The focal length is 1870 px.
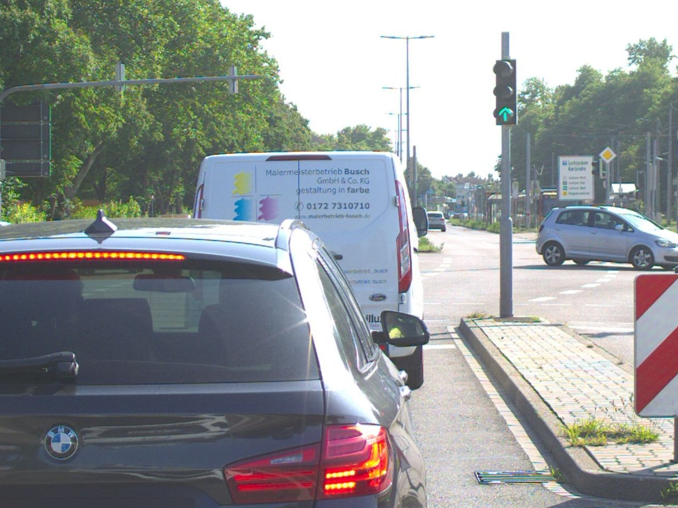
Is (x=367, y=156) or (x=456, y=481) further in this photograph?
(x=367, y=156)

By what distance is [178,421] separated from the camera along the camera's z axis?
4542mm

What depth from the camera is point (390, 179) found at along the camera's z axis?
48.7 feet

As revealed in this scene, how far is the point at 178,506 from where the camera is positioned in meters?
4.61

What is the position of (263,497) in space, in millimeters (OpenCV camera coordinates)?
(-187, 597, 4611)

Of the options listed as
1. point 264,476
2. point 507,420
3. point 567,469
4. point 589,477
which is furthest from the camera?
point 507,420

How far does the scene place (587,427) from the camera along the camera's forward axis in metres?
11.9

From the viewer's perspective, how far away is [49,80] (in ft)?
195

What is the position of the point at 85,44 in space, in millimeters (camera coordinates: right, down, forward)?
(-8027, -6596, 59204)

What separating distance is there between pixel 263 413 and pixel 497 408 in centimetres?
963

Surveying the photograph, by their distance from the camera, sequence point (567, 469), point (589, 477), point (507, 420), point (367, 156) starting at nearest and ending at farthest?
point (589, 477) < point (567, 469) < point (507, 420) < point (367, 156)

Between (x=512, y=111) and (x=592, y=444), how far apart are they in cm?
1251

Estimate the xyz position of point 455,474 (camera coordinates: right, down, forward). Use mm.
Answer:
(662, 1247, 10632)

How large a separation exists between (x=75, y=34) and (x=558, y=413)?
48443mm

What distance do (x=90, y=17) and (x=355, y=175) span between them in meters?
52.4

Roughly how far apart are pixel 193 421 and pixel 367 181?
33.9 feet

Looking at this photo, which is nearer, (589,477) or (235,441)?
(235,441)

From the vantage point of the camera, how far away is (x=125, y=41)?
65842 millimetres

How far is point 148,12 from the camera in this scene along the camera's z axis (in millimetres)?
66500

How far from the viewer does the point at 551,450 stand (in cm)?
1158

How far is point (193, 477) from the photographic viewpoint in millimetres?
4539

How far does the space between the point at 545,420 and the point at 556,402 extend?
400mm

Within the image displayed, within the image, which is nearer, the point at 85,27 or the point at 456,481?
the point at 456,481
